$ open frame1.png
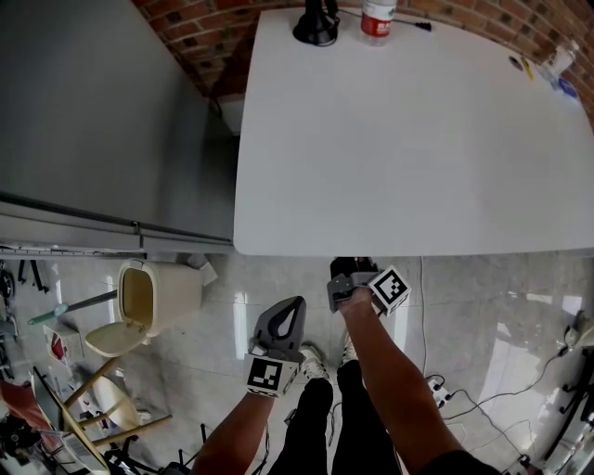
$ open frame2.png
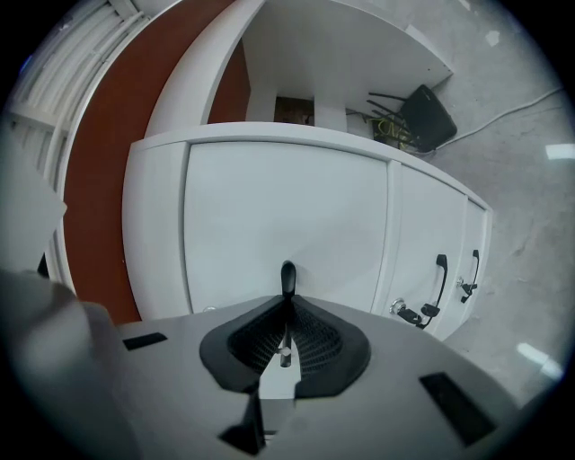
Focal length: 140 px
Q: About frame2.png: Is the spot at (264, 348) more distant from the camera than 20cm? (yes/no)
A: no
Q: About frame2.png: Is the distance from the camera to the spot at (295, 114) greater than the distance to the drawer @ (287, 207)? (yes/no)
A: yes
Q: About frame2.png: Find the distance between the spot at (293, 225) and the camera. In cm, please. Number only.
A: 11.8
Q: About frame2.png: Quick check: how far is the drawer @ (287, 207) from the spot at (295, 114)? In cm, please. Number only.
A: 69.8
